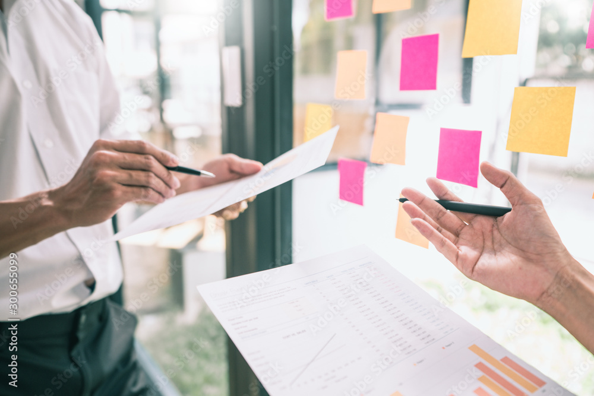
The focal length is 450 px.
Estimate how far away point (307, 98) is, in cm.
80.4
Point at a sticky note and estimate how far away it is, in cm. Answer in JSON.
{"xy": [541, 120], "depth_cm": 47.1}
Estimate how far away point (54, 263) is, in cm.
75.0
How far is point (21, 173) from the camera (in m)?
0.716
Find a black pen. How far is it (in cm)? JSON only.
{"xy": [471, 208], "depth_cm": 49.5}
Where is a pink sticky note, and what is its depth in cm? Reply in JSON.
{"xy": [459, 156], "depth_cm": 54.4}
